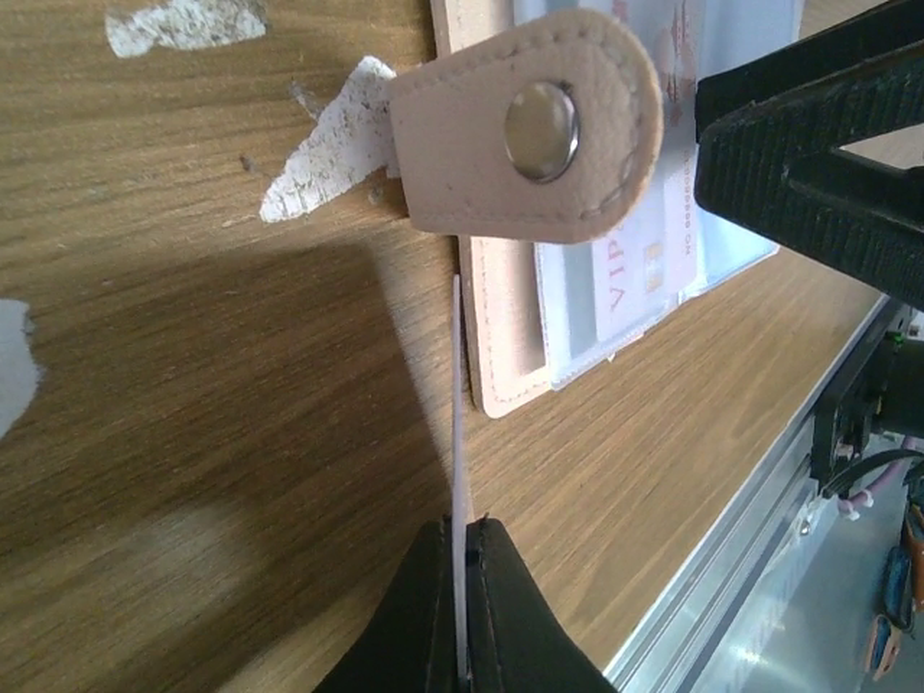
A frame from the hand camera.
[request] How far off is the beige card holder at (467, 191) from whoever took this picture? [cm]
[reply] 7.6 centimeters.
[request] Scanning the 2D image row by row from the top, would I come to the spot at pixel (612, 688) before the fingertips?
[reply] No.
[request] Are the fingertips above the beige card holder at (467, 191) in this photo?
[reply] No.
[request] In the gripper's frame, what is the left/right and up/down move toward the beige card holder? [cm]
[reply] Right by 0.0 centimeters / up by 5.9 centimeters.
